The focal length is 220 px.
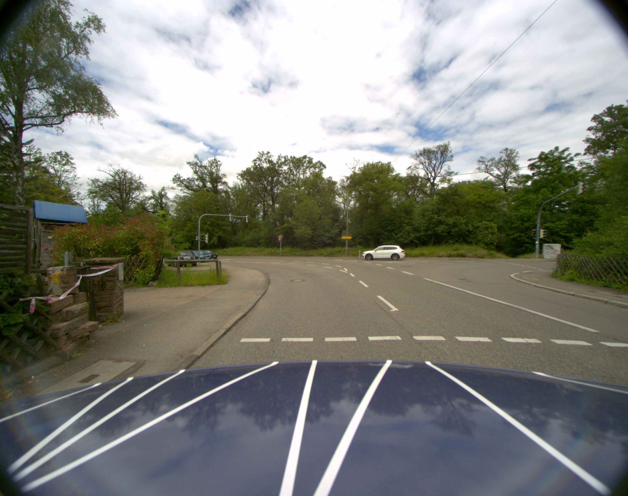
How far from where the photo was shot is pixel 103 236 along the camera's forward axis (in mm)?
7604

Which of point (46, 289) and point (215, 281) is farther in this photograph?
point (215, 281)

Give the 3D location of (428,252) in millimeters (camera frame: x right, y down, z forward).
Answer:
(13966, 236, 27115)

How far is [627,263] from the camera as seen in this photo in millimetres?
7528

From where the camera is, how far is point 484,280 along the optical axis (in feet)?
35.8

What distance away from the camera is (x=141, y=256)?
7.66m

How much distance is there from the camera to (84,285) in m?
3.83

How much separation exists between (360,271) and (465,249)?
18.7 meters

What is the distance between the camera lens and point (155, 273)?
806cm

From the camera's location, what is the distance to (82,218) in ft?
29.2

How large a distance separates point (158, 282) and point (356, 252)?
972 inches

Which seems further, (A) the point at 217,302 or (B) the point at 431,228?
(B) the point at 431,228

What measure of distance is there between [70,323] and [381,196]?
38.6 meters

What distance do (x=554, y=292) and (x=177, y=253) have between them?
1425 centimetres

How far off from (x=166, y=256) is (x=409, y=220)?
30.8 meters

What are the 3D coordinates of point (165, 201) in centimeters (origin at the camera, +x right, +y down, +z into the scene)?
(-3361, -1105, 4956)

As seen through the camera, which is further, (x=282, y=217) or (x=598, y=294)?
(x=282, y=217)

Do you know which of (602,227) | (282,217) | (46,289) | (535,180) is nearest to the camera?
(46,289)

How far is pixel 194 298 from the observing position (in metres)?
6.97

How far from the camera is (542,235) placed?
2228 cm

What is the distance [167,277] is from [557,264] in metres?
18.7

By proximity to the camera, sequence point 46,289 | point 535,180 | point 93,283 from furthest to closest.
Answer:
point 535,180 → point 93,283 → point 46,289

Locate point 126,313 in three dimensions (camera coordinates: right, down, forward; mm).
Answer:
(-4562, 1519, 5335)
